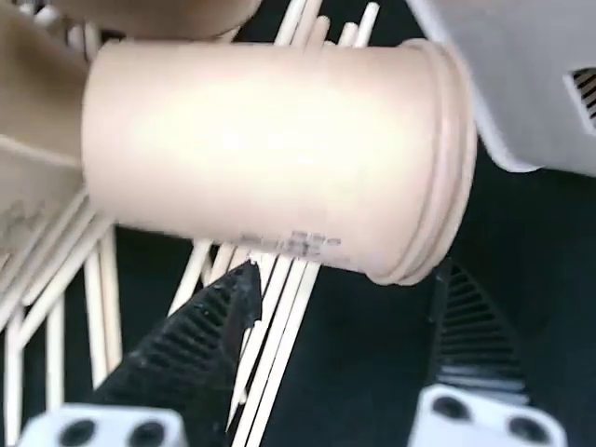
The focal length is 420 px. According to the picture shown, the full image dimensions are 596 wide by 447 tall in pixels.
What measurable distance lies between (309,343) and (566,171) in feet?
0.466

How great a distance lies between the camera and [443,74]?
11.2 cm

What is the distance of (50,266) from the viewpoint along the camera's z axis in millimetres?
168

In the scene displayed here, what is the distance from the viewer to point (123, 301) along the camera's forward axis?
176mm

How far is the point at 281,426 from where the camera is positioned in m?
0.203

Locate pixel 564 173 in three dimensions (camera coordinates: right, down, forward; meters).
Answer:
(0.125, -0.020, 0.195)

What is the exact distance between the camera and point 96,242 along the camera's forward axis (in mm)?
168

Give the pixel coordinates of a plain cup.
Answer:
(270, 149)

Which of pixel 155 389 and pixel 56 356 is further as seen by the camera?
pixel 56 356

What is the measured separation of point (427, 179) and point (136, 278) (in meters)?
0.123

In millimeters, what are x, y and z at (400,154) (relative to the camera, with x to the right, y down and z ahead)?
(29, -17, 112)

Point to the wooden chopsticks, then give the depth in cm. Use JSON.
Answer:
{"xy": [278, 317], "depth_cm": 18.7}

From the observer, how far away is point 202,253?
173 millimetres

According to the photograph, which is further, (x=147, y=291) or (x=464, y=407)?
(x=147, y=291)

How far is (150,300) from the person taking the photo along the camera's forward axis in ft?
0.584

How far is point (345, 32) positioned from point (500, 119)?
0.251 ft

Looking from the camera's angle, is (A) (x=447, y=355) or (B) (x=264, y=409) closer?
(A) (x=447, y=355)

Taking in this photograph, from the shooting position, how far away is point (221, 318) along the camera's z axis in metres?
0.108

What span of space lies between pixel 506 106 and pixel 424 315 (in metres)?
0.099
